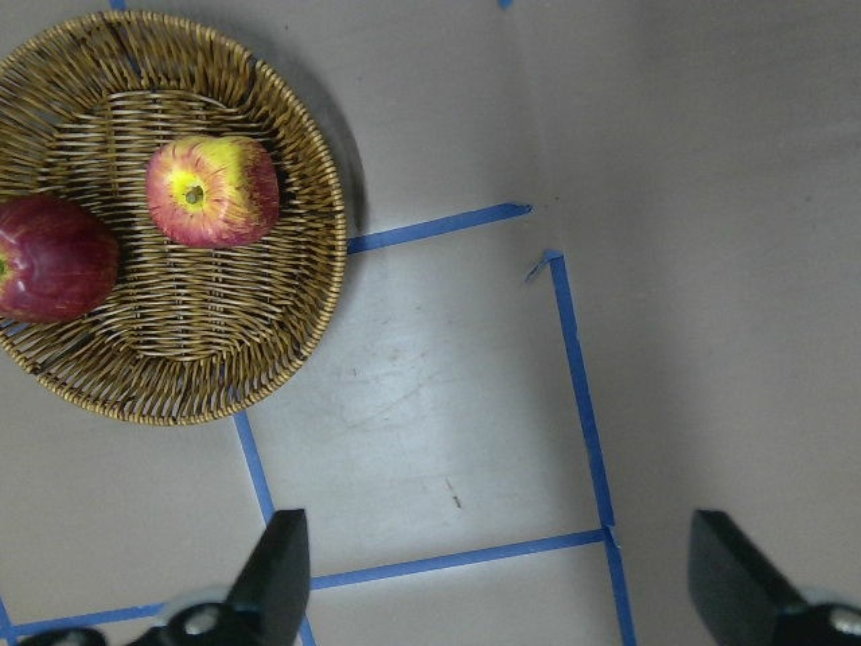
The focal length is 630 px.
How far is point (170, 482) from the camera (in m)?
0.460
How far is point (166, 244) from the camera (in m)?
0.413
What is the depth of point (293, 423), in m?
0.444
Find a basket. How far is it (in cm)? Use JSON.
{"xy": [202, 330], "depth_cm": 42.6}
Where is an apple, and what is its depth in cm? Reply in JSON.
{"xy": [210, 185], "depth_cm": 33.9}
